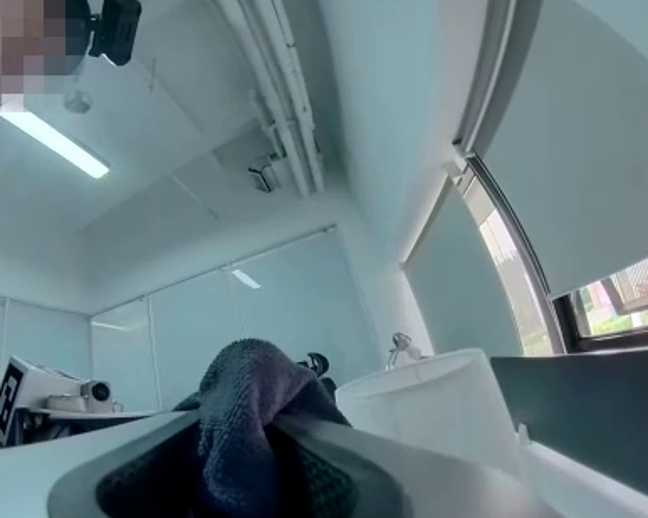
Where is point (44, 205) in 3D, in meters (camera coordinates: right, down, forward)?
(-3.564, -0.901, 2.030)

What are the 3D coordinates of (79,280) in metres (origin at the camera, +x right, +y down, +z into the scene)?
(-3.394, 0.213, 2.480)

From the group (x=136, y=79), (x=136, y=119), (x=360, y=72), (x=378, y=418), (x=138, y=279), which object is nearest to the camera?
(x=378, y=418)

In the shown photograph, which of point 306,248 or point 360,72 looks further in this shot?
point 306,248

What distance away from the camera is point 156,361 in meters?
2.25

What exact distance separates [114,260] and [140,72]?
246.9 centimetres

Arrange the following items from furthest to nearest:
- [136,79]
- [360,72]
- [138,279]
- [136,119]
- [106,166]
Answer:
[138,279] → [136,119] → [136,79] → [106,166] → [360,72]

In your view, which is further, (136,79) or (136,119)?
(136,119)

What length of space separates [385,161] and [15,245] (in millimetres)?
3909

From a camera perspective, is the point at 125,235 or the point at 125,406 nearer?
the point at 125,406

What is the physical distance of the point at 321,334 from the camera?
2.30 meters

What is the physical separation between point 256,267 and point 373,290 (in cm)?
118.4

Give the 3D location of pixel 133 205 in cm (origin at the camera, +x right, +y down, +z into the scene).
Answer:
(-267.0, -88.2, 296.4)

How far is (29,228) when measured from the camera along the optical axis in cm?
182.7

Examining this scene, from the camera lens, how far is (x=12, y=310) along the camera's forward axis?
1.35 meters

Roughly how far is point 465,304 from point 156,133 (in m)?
3.10

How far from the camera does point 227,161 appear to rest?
295.8 centimetres

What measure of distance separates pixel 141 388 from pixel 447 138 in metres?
3.38

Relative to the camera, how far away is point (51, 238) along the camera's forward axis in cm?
215.4

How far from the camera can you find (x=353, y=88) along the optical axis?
140.0cm

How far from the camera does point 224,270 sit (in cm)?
258.0

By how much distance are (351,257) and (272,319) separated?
968 millimetres

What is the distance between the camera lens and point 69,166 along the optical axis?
6.279 feet
